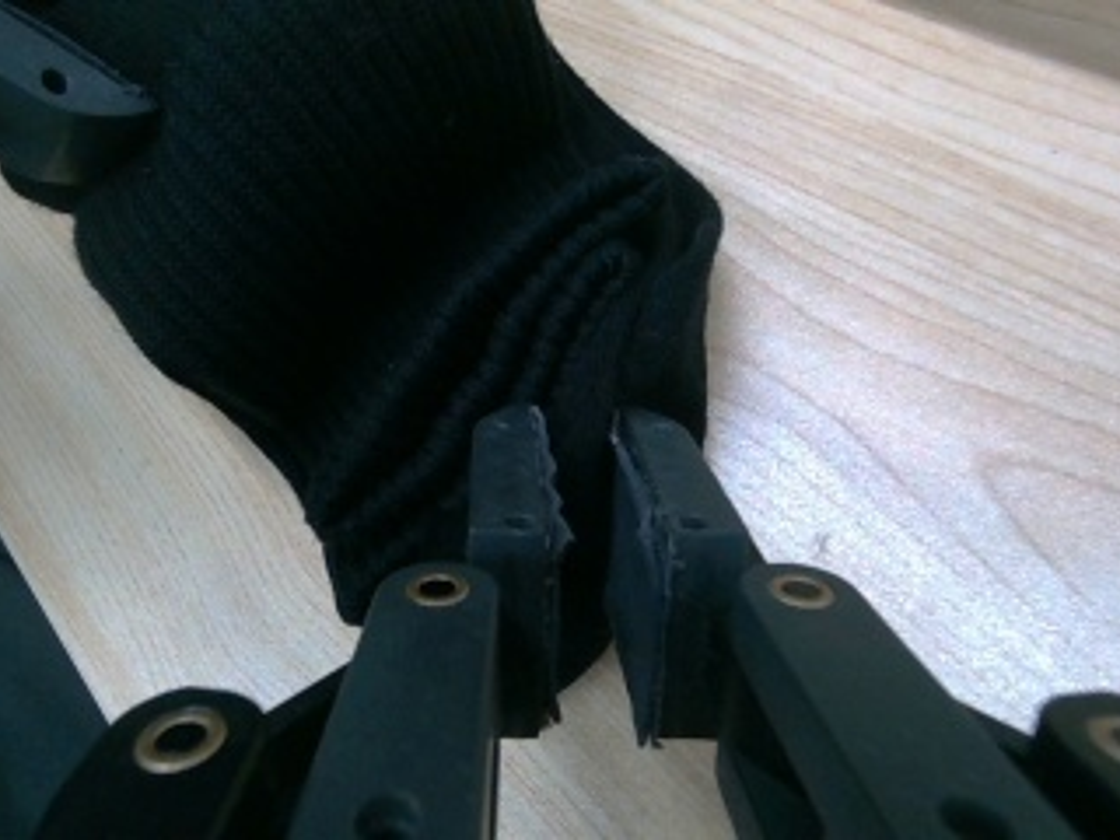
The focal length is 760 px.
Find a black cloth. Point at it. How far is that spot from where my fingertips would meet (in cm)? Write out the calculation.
Where the fingertips would meet: pixel (566, 464), depth ≈ 11.2 cm
Black cloth: pixel (397, 243), depth ≈ 10.9 cm
Forward = object depth - fingertip depth = 10.9 - 11.2 = -0.3 cm
Right of the fingertips ≈ -2.4 cm
Down from the fingertips ≈ -3.2 cm
Total distance = √(forward² + right² + down²) = √((-0.3)² + (-2.4)² + (-3.2)²) = 4.0 cm
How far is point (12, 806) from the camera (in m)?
0.200
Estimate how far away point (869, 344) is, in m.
0.123
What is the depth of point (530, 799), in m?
0.116
